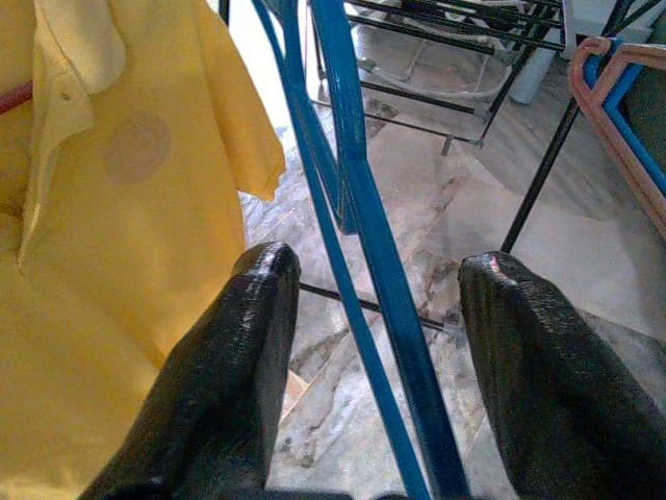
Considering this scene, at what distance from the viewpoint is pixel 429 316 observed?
0.929 meters

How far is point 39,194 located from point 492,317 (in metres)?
0.273

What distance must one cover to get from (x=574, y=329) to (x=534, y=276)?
19mm

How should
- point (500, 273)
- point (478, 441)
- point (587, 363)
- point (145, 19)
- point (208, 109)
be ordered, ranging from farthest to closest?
point (478, 441) → point (208, 109) → point (145, 19) → point (500, 273) → point (587, 363)

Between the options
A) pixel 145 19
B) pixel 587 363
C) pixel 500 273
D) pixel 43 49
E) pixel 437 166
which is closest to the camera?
pixel 587 363

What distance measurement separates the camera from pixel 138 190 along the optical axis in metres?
0.335

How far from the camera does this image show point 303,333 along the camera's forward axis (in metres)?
0.865

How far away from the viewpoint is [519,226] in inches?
28.60

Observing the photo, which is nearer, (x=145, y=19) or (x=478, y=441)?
(x=145, y=19)

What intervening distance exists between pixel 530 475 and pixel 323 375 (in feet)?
2.566

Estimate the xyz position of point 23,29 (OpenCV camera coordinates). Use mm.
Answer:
(-162, -113, 225)

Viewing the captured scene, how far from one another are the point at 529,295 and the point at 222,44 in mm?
337

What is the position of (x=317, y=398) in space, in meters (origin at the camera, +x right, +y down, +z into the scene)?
(-0.026, 0.288, 0.795)

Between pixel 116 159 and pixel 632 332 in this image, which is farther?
pixel 632 332

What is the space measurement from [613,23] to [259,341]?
2.298 ft

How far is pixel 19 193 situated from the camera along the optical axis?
0.851 feet

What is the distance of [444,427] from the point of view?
0.077 m

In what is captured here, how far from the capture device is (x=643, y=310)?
97.6cm

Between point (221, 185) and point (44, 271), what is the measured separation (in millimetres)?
156

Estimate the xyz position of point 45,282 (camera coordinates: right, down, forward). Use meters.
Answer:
(-0.201, 0.027, 0.297)

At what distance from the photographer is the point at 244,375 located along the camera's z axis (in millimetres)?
60

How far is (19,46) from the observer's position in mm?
226

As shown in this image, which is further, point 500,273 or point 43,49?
point 43,49
